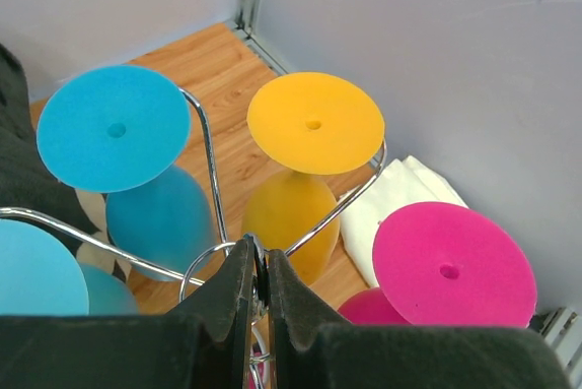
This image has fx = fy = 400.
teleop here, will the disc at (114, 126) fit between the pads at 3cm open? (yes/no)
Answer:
no
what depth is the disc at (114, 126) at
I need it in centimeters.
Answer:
19.6cm
